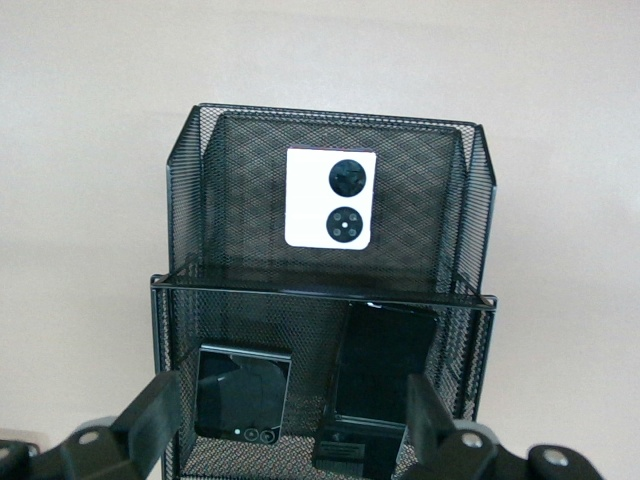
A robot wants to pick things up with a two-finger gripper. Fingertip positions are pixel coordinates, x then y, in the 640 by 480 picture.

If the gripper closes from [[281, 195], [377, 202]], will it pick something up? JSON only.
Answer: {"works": true}

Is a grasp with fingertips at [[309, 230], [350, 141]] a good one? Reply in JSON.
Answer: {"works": false, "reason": "finger_hits_object"}

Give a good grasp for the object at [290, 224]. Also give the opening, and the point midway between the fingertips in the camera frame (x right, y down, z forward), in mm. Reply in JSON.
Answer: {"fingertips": [[280, 194], [377, 199]], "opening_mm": 90, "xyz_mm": [6, -41, 360]}

